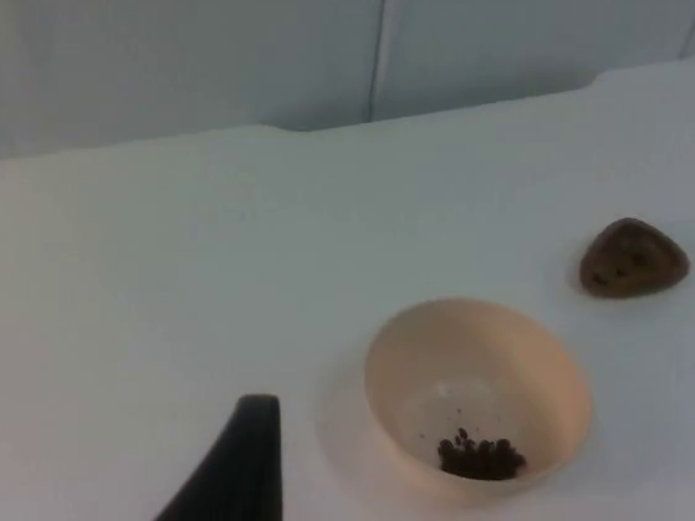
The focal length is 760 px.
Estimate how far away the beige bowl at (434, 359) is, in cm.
50.8
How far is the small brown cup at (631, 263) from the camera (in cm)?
68.3
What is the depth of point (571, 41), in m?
0.869
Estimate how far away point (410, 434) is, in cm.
53.7
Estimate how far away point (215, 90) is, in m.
0.772
